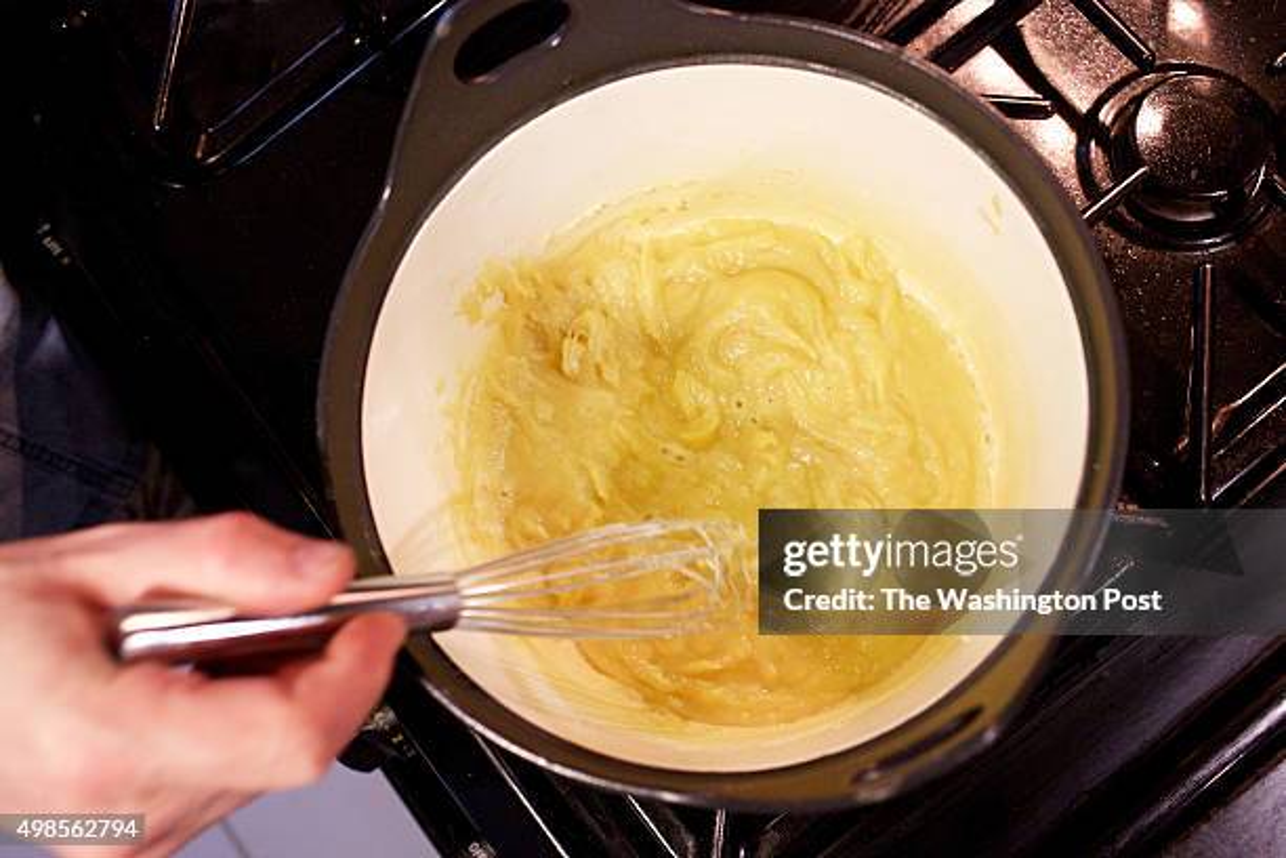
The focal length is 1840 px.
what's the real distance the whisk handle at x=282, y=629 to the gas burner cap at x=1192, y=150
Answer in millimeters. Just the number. 427
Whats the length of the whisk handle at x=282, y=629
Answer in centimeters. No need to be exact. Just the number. 11
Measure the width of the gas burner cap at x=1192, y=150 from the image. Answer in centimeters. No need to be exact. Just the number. 8
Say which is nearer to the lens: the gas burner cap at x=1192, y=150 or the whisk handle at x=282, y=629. whisk handle
